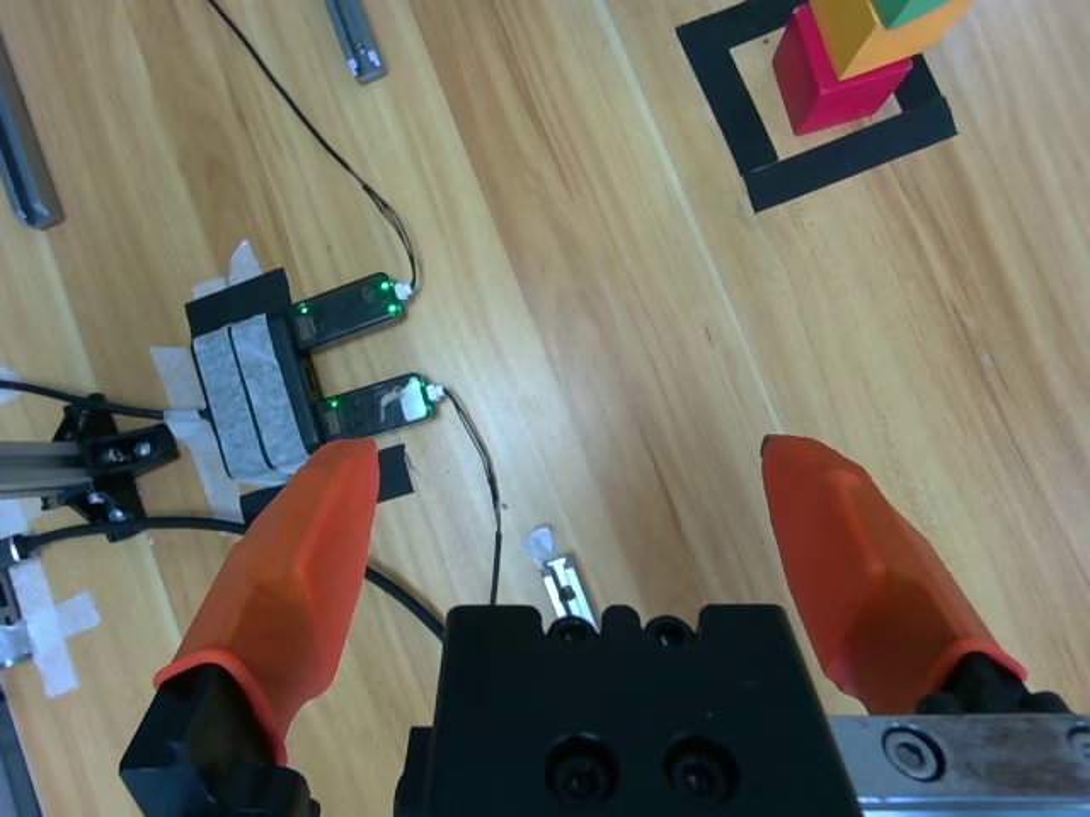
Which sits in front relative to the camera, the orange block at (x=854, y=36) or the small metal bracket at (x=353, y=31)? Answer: The orange block
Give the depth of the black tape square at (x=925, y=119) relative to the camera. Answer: 0.316 m
